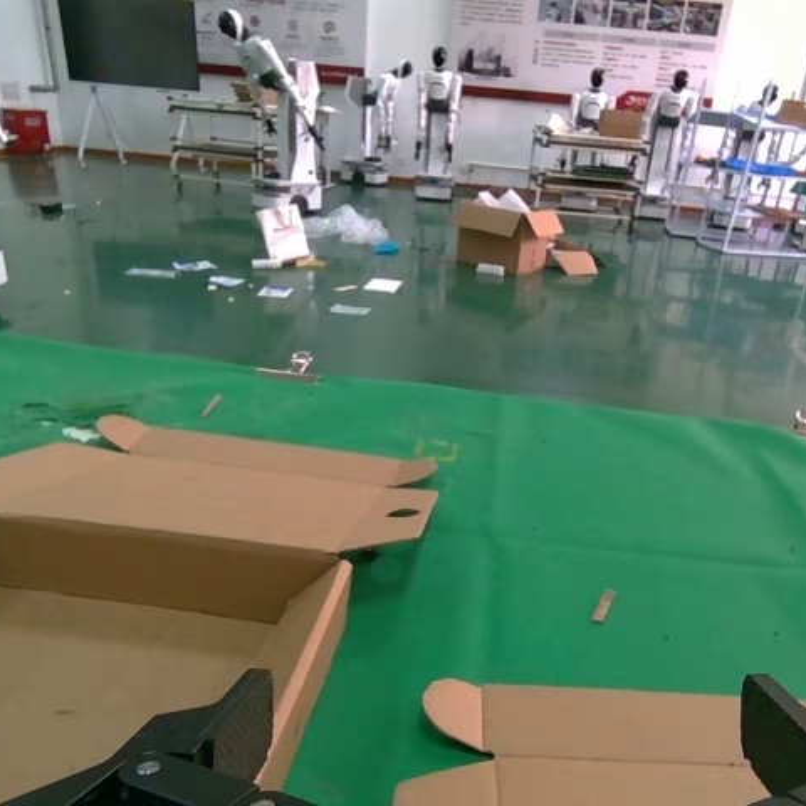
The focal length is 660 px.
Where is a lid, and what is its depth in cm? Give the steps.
Pixel: (135, 437)
Opposite edges: (100, 431), (427, 477)
Apparent size = √((427 - 100)² + (477 - 431)²) = 330 px
True size ≈ 29.2 cm
Distance = focal length · true size / apparent size = 660 · 29.2 / 330 = 58.4 cm
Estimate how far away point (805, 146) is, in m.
4.793
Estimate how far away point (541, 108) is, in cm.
552.7
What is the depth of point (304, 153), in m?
5.171
